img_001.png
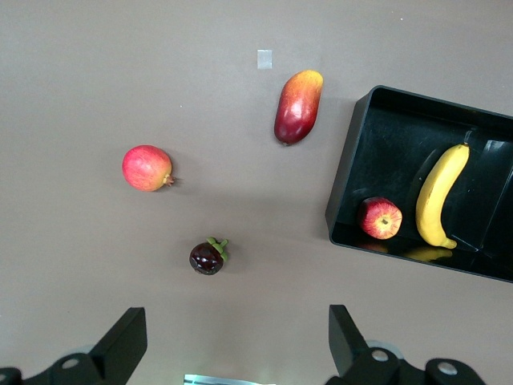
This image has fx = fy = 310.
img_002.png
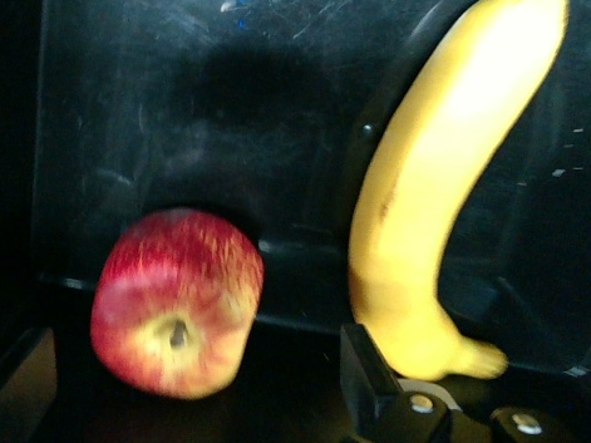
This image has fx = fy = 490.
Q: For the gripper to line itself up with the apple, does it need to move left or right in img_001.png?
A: right
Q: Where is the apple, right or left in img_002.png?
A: left
